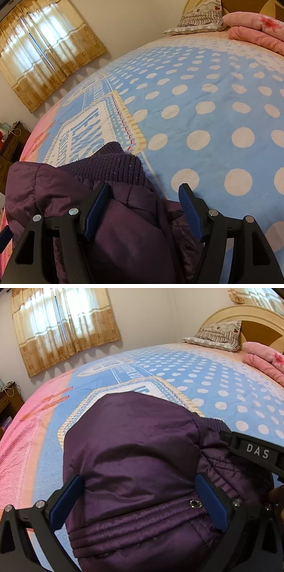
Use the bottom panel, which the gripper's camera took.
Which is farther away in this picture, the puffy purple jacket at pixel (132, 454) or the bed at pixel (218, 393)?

It's the bed.

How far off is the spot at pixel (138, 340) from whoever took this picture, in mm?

Approximately 1727 mm.

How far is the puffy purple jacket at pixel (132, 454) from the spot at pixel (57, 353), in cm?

About 205.3 cm.

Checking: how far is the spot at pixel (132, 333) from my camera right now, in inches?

I'd estimate 64.4 in.

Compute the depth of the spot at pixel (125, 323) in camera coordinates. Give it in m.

It's roughly 1.506 m from the lens.

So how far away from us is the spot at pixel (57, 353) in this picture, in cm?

Looks like 137.5 cm.

